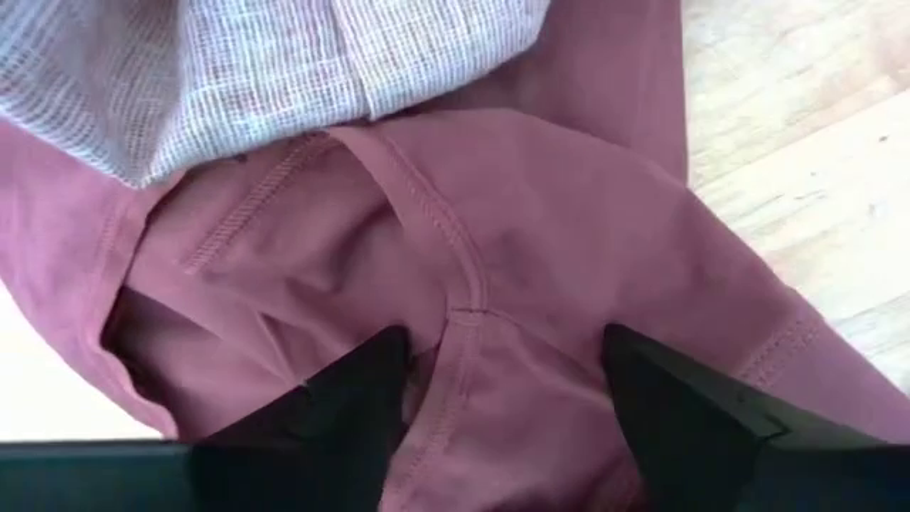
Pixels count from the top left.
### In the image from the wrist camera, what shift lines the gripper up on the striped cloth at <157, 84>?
6.0 centimeters left / 5.7 centimeters up

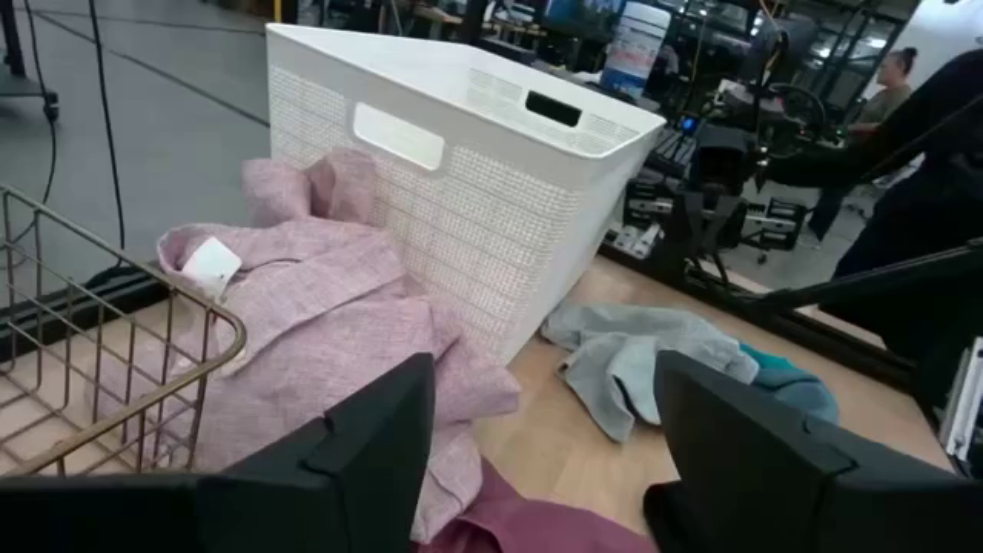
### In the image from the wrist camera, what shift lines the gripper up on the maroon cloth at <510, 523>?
0.2 centimeters left / 18.0 centimeters down

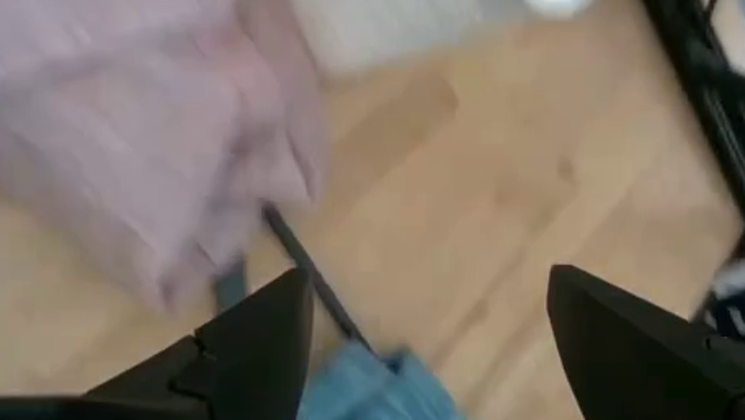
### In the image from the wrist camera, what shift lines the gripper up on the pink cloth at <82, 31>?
13.7 centimeters left / 4.3 centimeters up

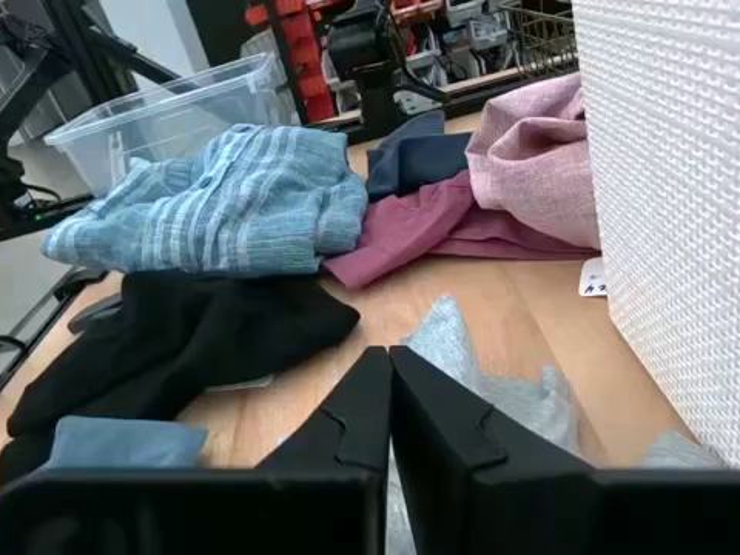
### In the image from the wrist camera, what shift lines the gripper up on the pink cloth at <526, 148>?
12.8 centimeters right / 1.8 centimeters up

